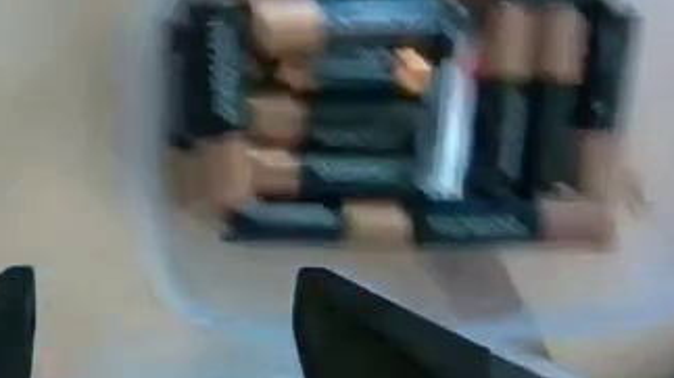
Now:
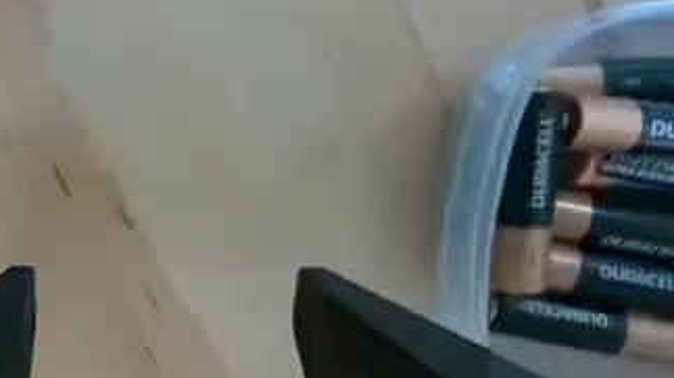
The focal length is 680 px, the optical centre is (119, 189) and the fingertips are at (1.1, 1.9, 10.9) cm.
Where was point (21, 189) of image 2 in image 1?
out of view
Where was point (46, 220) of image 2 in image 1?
out of view
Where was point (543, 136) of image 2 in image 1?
[211, 40]
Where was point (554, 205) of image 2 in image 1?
[247, 111]
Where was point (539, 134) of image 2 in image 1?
[207, 38]
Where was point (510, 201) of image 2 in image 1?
[196, 113]
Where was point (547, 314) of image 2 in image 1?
[274, 220]
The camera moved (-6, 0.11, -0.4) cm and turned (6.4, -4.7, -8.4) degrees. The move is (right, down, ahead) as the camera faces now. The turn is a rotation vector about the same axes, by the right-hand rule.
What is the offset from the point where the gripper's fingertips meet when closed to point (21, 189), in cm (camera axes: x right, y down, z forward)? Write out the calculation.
Same point in image 1: out of view, so can't triangulate
Estimated depth ≈ 19.2 cm
Right of the camera = (x − centre x) × depth / focal length = (21 − 119) × 19.2 / 680 = -2.8 cm
Down from the camera = (y − centre y) × depth / focal length = (189 − 189) × 19.2 / 680 = 0.0 cm
Offset = (right, down, depth) − fingertips = (-2.8, 0.0, 19.2) − (1.1, 1.9, 10.9) = (-3.9, -1.9, 8.3) cm
If I closed now, would that point be between the fingertips? no
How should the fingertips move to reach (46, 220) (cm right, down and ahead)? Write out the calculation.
Same point in image 1: out of view, so can't triangulate
Estimated depth ≈ 19.3 cm
Right of the camera = (x − centre x) × depth / focal length = (46 − 119) × 19.3 / 680 = -2.1 cm
Down from the camera = (y − centre y) × depth / focal length = (220 − 189) × 19.3 / 680 = 0.9 cm
Offset = (right, down, depth) − fingertips = (-2.1, 0.9, 19.3) − (1.1, 1.9, 10.9) = (-3.2, -1.0, 8.4) cm
If I closed now, would that point be between the fingertips? no
